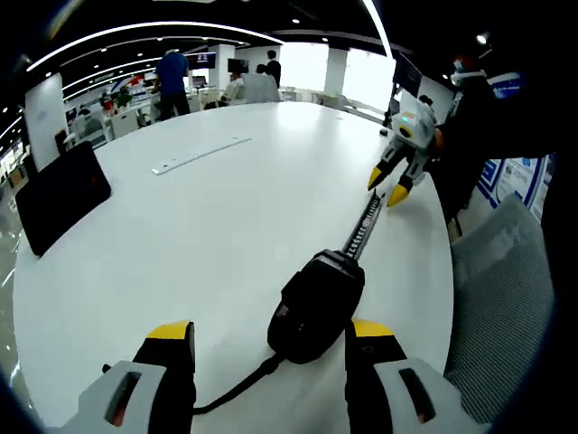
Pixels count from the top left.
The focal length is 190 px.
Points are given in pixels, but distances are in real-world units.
- Could you work out the distance between the point at <206, 90> and the point at <224, 272>? Round it.
- Looks like 155 inches.
- Give me the range from the camera to the point at <224, 272>. Round it.
- About 8 inches from the camera.
- What is the distance between the camera and the point at <206, 90>? Round it.
- Looks like 109 inches.
- How far back from the lens is the point at <150, 269>? Round it.
- It's roughly 7 inches from the lens.
- What depth would a depth sensor at the camera report for the point at <421, 306>? Round it.
- Somewhere near 7 inches.
- Which is the more distant of the point at <306, 74> and the point at <144, 229>?
- It would be the point at <306, 74>.
- quick q: the point at <202, 243> under 20 inches from the cam?
- yes
- Please estimate how far the point at <421, 306> lies from the point at <202, 243>. Round it.
- Around 12 inches.
